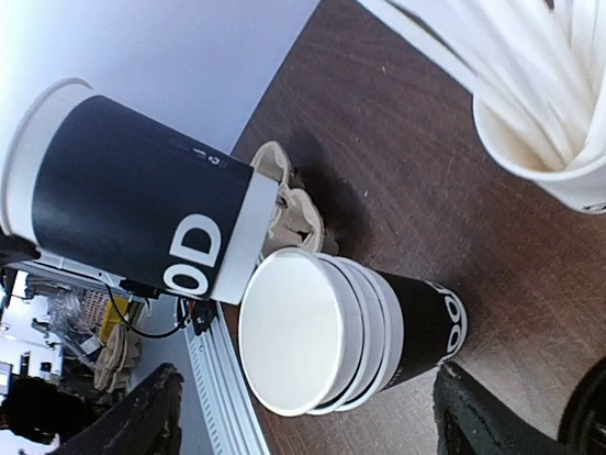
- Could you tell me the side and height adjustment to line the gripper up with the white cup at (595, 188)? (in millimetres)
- To face the white cup at (595, 188) head-on, the hand should translate 138mm to the right and 31mm up.
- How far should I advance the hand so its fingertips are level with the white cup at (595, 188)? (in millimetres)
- Only counting the approach direction, the white cup at (595, 188) is forward of the fingertip plane by 66mm.
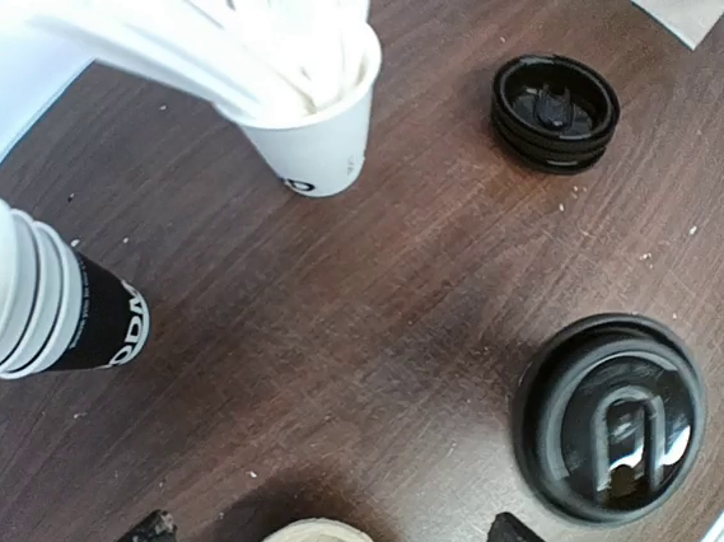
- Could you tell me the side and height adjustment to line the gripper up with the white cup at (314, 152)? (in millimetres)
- To face the white cup at (314, 152) head-on, the hand should translate 10mm to the left and 78mm up.
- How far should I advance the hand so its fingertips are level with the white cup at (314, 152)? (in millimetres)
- Only counting the approach direction, the white cup at (314, 152) is forward of the fingertip plane by 168mm.
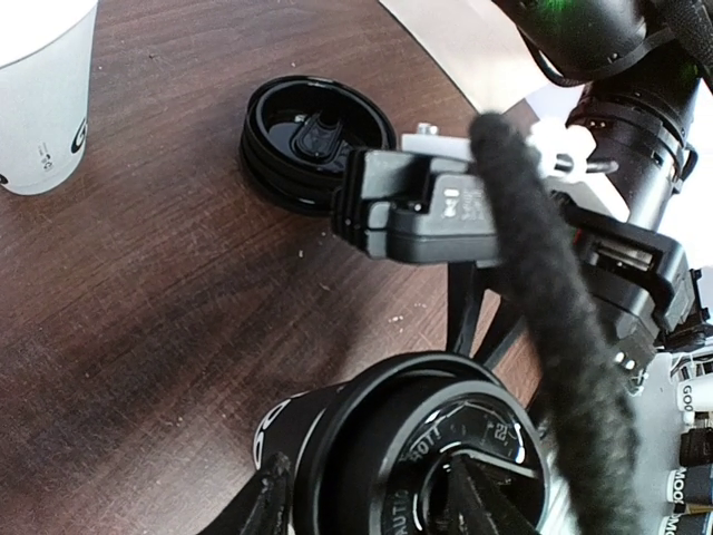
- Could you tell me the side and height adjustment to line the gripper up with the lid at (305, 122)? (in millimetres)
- To face the lid at (305, 122) head-on, the hand should translate 41mm to the left and 86mm up.
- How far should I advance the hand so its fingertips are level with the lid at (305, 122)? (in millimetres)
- Only counting the approach direction, the lid at (305, 122) is forward of the fingertip plane by 175mm.
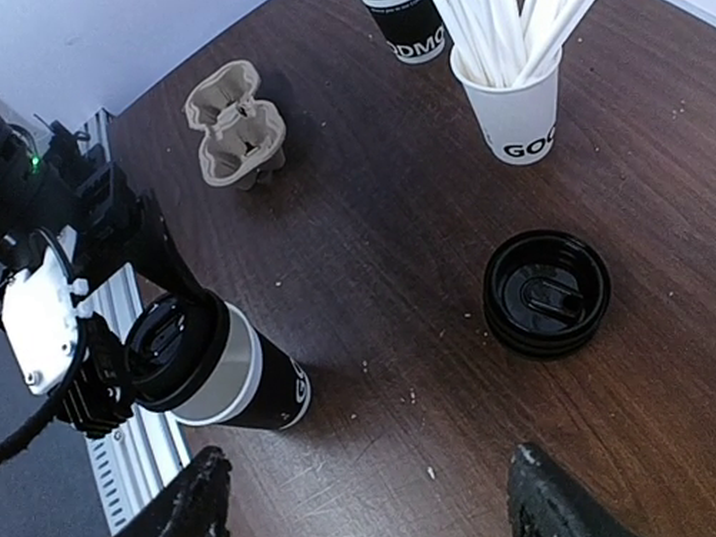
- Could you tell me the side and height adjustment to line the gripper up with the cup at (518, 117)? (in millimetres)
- To face the cup at (518, 117) head-on, the hand should translate 119mm to the right and 12mm up.
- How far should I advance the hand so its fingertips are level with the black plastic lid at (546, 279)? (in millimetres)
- Only counting the approach direction, the black plastic lid at (546, 279) is forward of the fingertip plane by 222mm.
